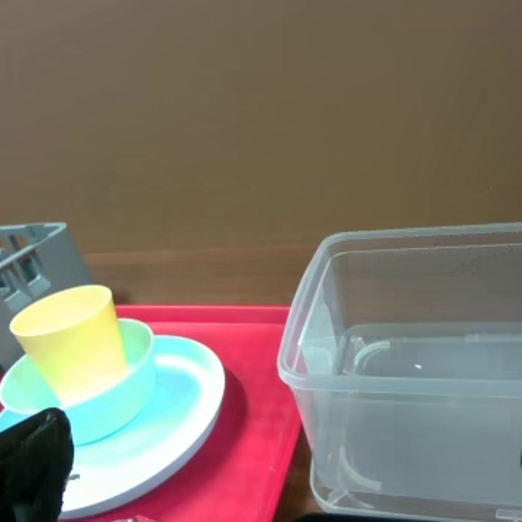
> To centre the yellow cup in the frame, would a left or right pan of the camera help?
left
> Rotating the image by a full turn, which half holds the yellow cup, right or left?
left
